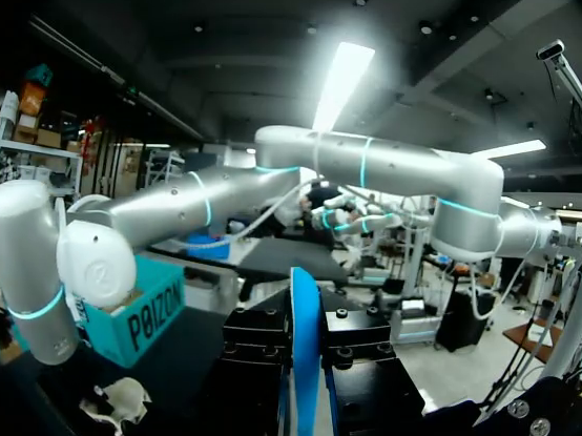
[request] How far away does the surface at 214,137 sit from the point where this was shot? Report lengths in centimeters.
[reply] 575.6 cm
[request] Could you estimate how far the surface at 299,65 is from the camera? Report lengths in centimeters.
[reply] 254.2 cm
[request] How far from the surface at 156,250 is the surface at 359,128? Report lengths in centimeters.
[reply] 472.0 cm
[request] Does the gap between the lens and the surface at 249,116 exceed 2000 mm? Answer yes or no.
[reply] yes
